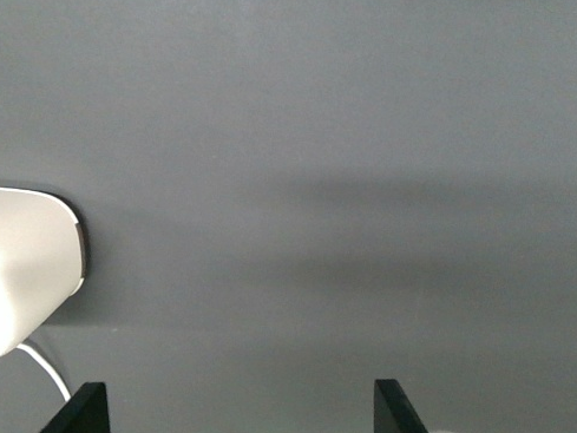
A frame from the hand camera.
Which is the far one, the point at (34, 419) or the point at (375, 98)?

The point at (34, 419) is further.

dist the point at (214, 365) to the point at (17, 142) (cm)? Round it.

About 36 cm, straight-line.

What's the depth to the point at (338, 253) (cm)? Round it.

Somewhere near 54 cm.

